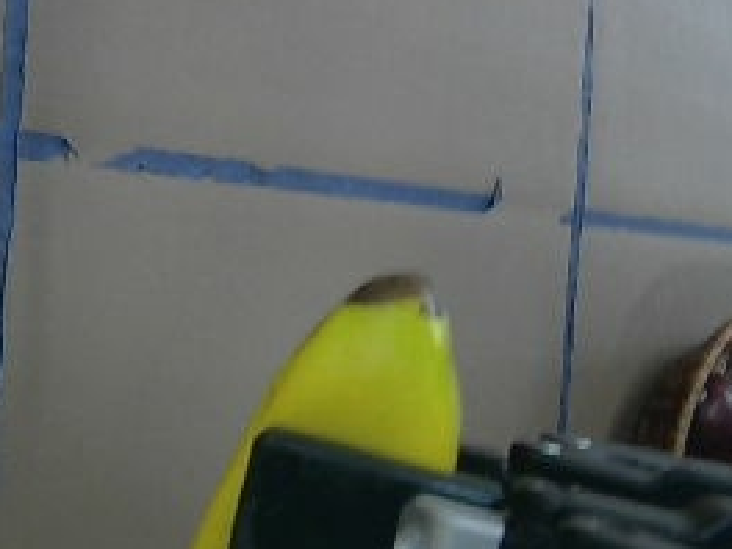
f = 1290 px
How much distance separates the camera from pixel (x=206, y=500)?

20.1 inches

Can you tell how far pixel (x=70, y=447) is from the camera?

17.8 inches

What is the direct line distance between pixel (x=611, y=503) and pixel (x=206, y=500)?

13.3 inches

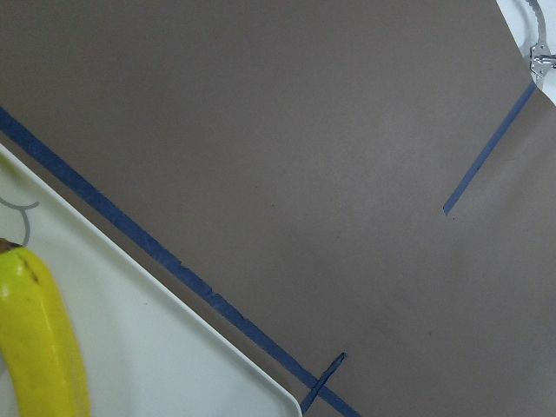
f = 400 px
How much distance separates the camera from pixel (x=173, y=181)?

10.9 inches

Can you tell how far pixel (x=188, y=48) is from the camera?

10.8 inches

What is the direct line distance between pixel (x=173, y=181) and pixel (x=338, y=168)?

5.4 inches

